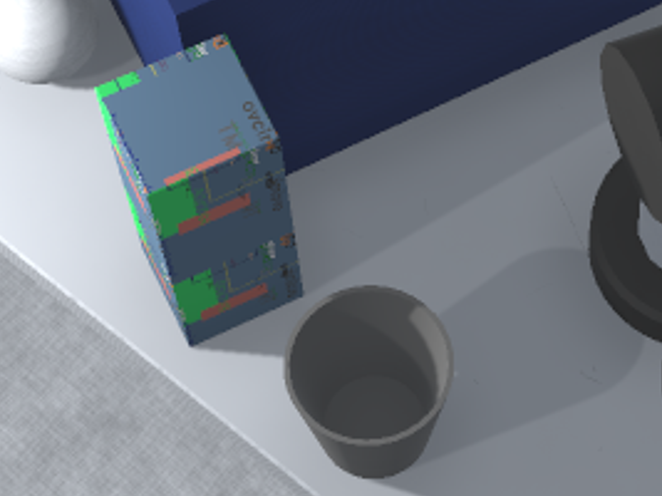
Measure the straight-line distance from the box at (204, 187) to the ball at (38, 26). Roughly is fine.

Roughly 0.2 m.

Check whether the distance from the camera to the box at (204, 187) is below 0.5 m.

No.

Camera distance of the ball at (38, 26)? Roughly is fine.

Roughly 1.3 m.

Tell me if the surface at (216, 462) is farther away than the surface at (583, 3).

Yes.

